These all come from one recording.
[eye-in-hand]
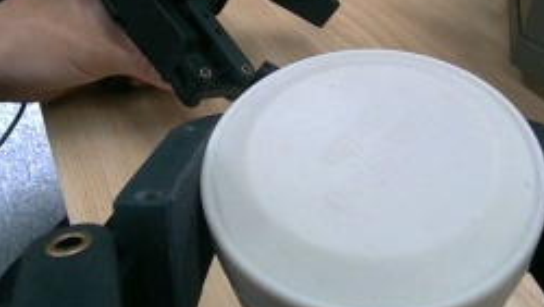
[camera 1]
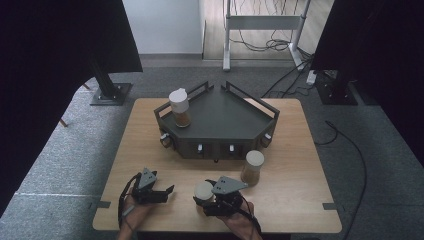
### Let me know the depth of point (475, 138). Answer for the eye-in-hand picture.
That's 8.1 centimeters.

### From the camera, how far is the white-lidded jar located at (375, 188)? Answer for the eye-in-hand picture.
Maybe 7.7 centimeters.

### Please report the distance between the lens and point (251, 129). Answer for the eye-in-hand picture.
Somewhere near 8.8 centimeters.

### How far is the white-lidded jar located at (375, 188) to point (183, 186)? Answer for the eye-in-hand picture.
About 3.1 centimeters, straight-line.

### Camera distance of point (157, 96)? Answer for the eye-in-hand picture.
Somewhere near 29.9 centimeters.

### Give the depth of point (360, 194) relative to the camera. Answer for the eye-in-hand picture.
Close to 7.6 centimeters.

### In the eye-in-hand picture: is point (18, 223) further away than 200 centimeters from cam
No

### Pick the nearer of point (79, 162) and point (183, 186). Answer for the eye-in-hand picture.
Point (183, 186) is closest.

